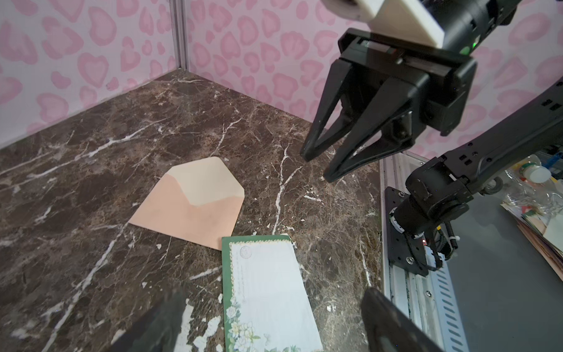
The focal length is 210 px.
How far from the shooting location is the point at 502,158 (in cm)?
31.0

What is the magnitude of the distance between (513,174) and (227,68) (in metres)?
0.91

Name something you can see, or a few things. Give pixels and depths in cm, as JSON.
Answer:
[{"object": "letter", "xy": [269, 300], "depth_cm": 29.9}]

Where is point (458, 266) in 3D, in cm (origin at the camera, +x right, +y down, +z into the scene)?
(34.6, 16.7, 42.4)

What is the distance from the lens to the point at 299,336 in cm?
27.9

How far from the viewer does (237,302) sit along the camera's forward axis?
11.27 inches

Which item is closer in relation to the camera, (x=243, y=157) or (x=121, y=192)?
(x=121, y=192)

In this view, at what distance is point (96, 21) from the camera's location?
0.46m

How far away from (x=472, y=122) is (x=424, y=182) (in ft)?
1.26

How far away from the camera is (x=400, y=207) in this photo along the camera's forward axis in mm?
435

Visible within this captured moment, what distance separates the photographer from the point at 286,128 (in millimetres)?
610

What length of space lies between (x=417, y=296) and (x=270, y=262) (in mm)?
257

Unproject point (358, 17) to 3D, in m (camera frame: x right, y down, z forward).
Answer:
(0.042, -0.081, 0.117)

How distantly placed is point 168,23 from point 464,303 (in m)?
0.97

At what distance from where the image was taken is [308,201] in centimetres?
44.6

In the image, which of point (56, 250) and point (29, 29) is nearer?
point (56, 250)

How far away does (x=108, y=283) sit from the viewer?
262 mm

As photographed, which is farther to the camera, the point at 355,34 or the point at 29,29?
the point at 29,29
